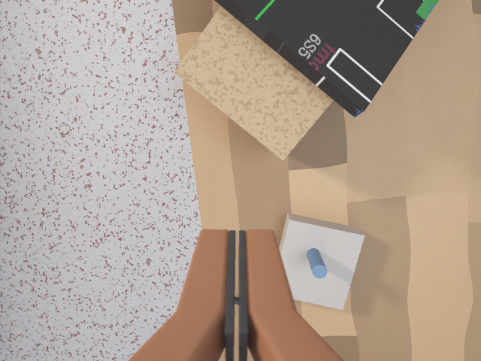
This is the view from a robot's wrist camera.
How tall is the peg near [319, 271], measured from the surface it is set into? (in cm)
3.1 centimeters
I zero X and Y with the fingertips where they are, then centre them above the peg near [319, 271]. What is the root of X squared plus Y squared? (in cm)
9.1 centimeters
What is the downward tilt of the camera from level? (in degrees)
78°
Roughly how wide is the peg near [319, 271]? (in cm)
1.1 centimeters
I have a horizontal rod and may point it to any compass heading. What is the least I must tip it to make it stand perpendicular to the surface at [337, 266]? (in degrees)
90°
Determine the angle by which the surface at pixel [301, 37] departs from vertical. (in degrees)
62°
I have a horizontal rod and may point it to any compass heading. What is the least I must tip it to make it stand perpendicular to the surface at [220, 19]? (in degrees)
90°
